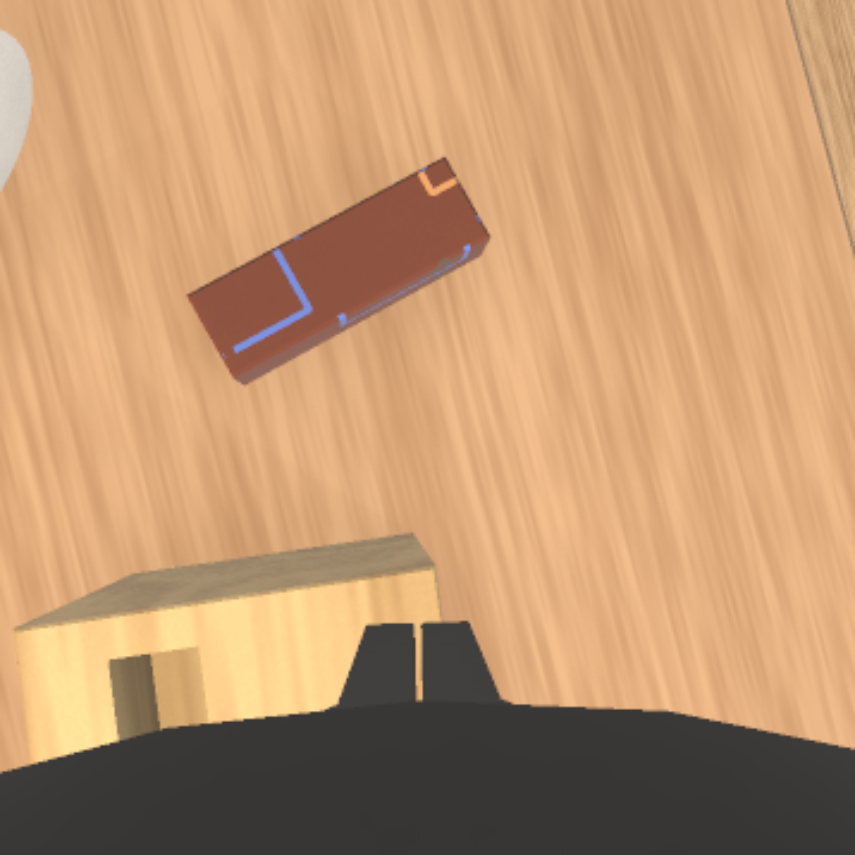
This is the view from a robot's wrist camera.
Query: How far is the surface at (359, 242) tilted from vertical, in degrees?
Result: approximately 90°
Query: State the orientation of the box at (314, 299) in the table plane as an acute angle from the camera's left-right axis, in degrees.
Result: approximately 30°
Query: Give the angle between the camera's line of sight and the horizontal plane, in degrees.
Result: approximately 86°
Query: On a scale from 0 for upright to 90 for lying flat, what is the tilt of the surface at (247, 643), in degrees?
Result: approximately 90°
